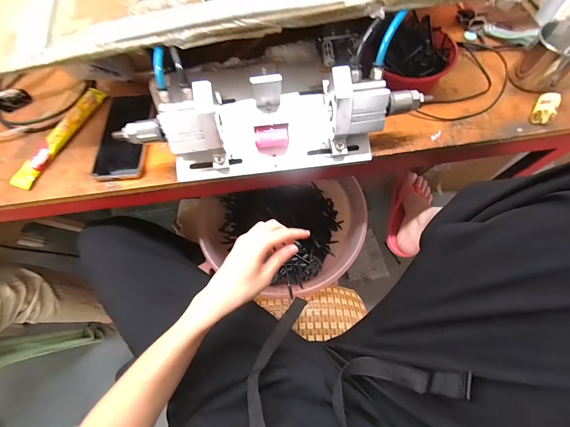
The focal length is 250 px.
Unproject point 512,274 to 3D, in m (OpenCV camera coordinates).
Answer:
(0.194, 0.052, 0.215)

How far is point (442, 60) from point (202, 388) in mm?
600

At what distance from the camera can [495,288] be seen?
0.738 feet

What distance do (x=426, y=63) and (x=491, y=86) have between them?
0.125m

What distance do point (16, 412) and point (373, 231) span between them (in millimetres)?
1648

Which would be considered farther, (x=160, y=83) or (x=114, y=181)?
(x=114, y=181)

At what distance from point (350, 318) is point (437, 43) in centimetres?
50.1

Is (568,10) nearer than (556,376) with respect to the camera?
No

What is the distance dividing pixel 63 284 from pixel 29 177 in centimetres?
49.6

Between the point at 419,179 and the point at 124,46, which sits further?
the point at 419,179

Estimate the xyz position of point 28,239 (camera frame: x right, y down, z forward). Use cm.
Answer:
(-115.3, 12.0, 114.2)

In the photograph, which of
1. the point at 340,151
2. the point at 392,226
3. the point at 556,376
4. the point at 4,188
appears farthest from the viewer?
the point at 392,226

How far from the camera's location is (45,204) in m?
0.387

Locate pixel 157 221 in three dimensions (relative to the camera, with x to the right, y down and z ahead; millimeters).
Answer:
(-546, 34, 1079)

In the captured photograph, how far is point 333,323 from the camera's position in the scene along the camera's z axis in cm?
49.2

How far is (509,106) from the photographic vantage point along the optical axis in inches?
15.78

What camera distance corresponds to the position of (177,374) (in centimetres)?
29.3

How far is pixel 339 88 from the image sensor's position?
30.0cm

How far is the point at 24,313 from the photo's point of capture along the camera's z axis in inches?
25.08

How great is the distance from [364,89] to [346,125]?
1.80 inches

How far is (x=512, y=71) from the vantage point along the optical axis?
415mm

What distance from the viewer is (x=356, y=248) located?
50.5 cm

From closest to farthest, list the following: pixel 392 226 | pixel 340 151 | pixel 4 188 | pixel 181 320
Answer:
1. pixel 181 320
2. pixel 340 151
3. pixel 4 188
4. pixel 392 226
